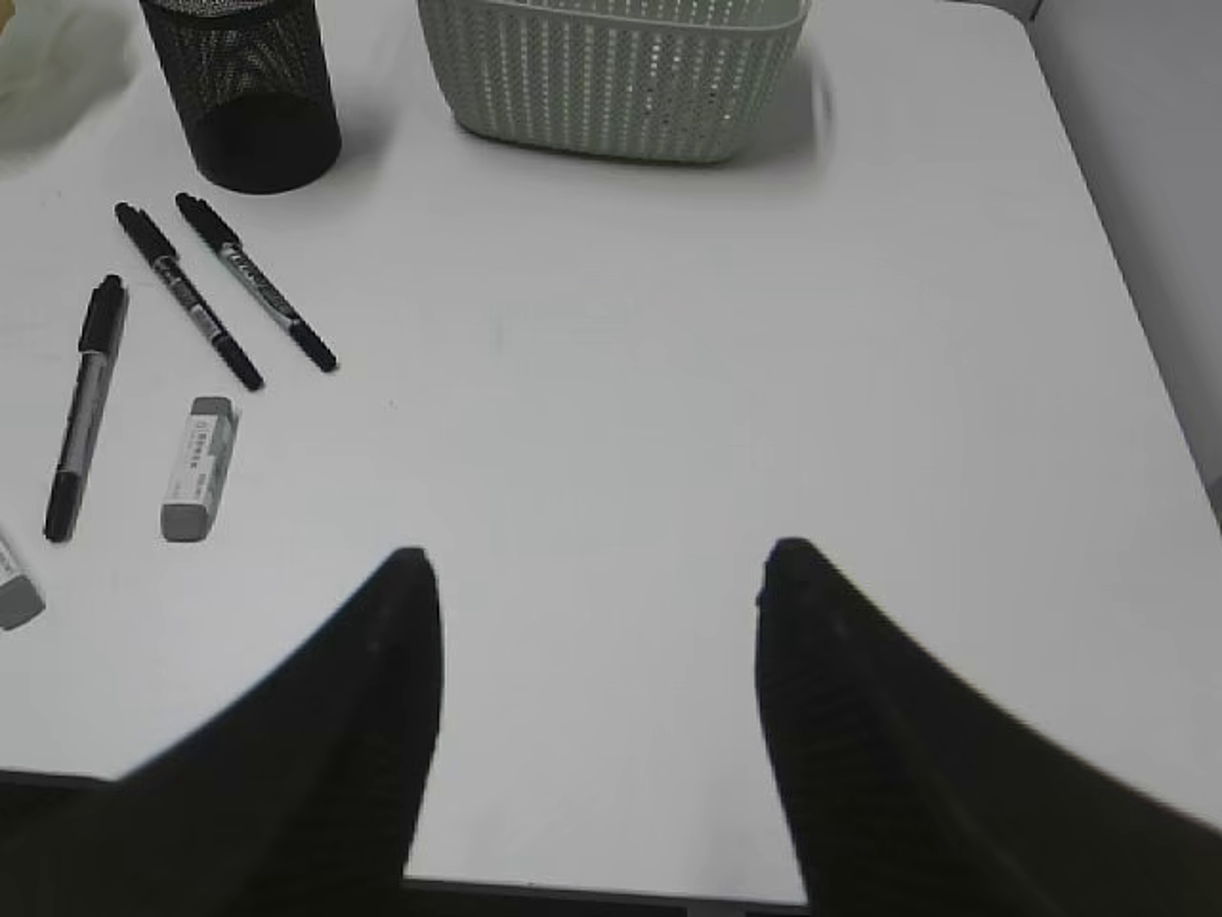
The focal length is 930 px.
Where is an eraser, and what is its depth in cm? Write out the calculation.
Location: (199, 469)
Edges: (181, 541), (219, 399)
Apparent size = √((219 - 181)² + (541 - 399)²) = 147 px
Actual size ≈ 6.1 cm
Distance from the camera = focal length · actual size / apparent size = 930 · 6.1 / 147 = 38.6 cm
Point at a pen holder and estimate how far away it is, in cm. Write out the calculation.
Location: (243, 85)
Edges: (174, 104), (327, 72)
Apparent size = √((327 - 174)² + (104 - 72)²) = 156 px
Actual size ≈ 7.3 cm
Distance from the camera = focal length · actual size / apparent size = 930 · 7.3 / 156 = 43.5 cm
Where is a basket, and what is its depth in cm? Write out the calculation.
Location: (611, 79)
Edges: (438, 83), (778, 83)
Apparent size = 778 - 438 = 340 px
Actual size ≈ 17.4 cm
Distance from the camera = focal length · actual size / apparent size = 930 · 17.4 / 340 = 47.6 cm
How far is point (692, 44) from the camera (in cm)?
44.5
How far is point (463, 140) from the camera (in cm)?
51.2
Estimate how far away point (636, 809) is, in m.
0.31
